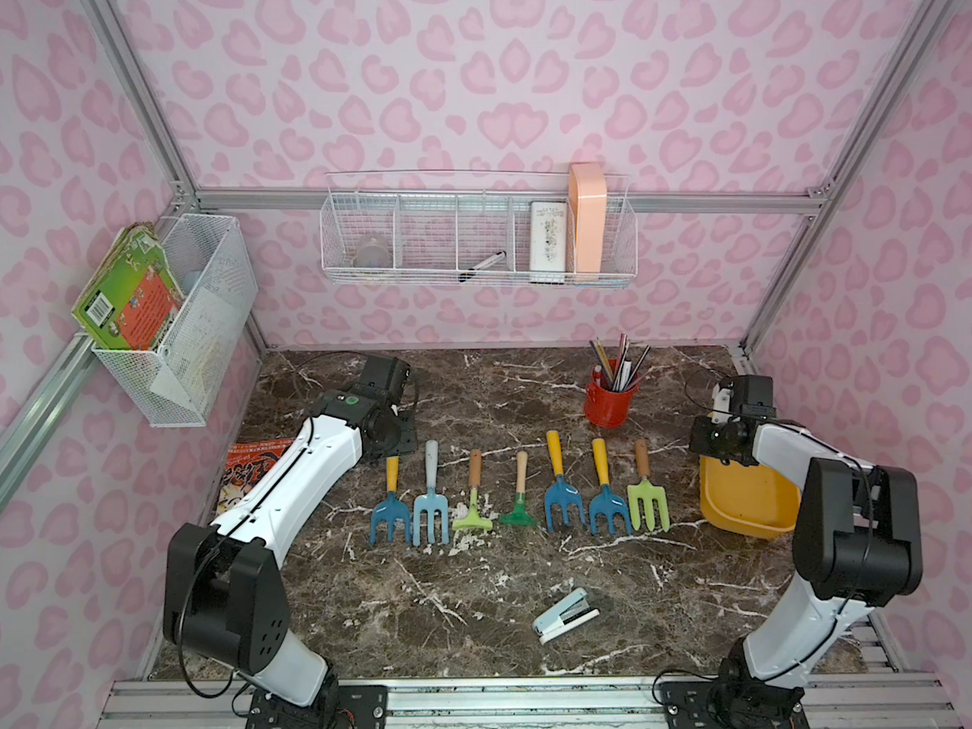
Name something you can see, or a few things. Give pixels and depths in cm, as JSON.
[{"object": "yellow handle teal fork", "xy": [389, 509], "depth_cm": 96.4}, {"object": "yellow handle blue fork", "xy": [561, 492], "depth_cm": 97.9}, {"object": "white handle lightblue fork", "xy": [431, 502], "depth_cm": 97.2}, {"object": "wood handle lime fork", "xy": [645, 490], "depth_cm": 98.5}, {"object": "green red book", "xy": [134, 294], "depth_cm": 74.0}, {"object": "white mesh side basket", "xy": [176, 382], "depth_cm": 73.3}]
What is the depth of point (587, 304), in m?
1.190
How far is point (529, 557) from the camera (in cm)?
90.1
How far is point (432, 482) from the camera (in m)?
0.984
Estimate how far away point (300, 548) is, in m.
0.920
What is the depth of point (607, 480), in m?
0.986
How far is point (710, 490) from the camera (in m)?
0.917
